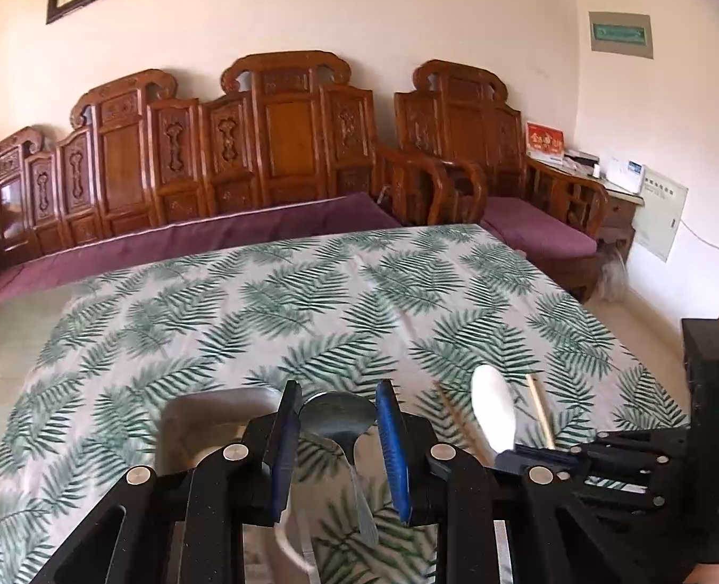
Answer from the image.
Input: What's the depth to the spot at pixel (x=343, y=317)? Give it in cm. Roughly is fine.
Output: Its depth is about 46 centimetres.
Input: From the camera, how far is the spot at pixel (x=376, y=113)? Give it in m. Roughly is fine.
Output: Around 1.24 metres.
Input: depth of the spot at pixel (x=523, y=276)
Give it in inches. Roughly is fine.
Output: Maybe 23 inches.
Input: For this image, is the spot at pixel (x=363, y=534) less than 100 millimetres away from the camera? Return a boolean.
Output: False
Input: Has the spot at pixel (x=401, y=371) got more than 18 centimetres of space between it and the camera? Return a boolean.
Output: True
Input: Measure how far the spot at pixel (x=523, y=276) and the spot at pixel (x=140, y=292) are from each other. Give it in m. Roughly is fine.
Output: Straight line: 0.72 metres.
